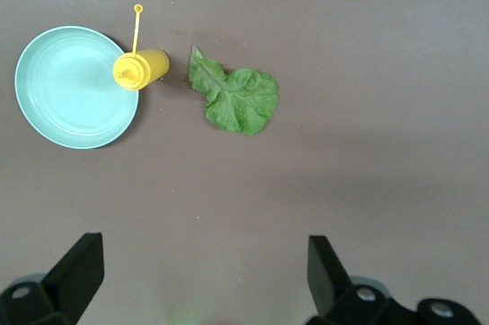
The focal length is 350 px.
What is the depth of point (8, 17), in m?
0.557
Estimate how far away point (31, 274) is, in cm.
66.0
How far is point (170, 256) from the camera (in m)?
0.652
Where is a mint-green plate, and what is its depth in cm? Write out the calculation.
Location: (71, 100)
Opposite edges: (52, 29), (97, 147)
Size in the image = √((97 − 52)² + (147 − 29)²) = 126 px
True size ≈ 19.8 cm
Depth = focal length × true size / size in the image = 350 × 19.8 / 126 = 55.0 cm
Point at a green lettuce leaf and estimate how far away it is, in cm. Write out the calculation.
Location: (242, 97)
Opposite edges: (189, 81), (273, 111)
Size in the image = √((273 − 189)² + (111 − 81)²) = 89 px
True size ≈ 14.6 cm
Depth = focal length × true size / size in the image = 350 × 14.6 / 89 = 57.4 cm
